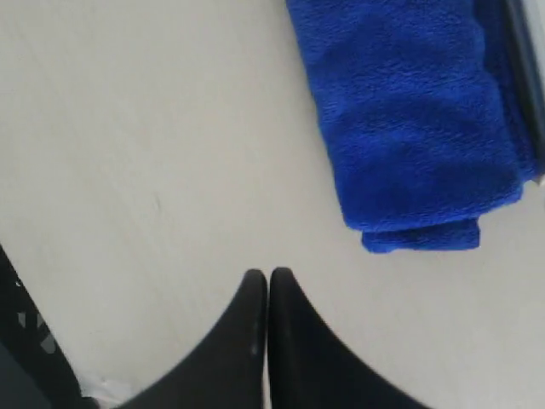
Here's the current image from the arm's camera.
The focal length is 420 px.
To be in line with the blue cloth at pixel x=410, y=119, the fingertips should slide 5.5 centimetres to the right.
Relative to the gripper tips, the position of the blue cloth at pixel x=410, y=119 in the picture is higher.
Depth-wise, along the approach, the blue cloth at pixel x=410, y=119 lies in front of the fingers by 5.9 centimetres.
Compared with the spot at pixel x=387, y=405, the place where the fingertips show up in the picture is higher.
